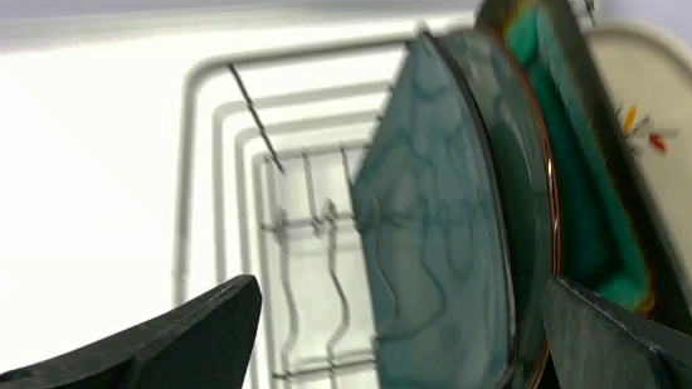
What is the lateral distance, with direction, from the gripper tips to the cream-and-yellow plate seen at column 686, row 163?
Roughly 13.3 centimetres right for the cream-and-yellow plate seen at column 686, row 163.
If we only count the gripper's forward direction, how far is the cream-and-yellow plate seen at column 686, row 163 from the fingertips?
It's 8.7 centimetres.
